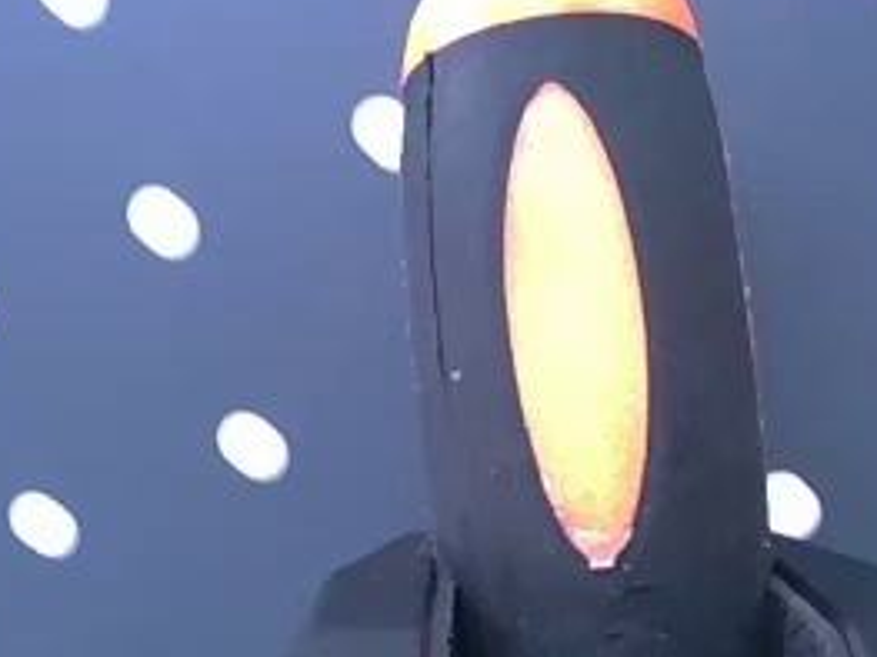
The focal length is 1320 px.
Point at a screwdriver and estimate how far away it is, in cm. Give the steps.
Location: (575, 485)
Endpoints: (455, 606), (767, 570)
Apparent span = √((767 - 455)² + (606 - 570)²) = 314 px
Real span ≈ 2.1 cm
Depth = focal length · real span / apparent span = 1320 · 2.1 / 314 = 8.8 cm
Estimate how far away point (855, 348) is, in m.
0.140
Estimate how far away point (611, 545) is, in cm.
8.4
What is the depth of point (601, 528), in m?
0.084
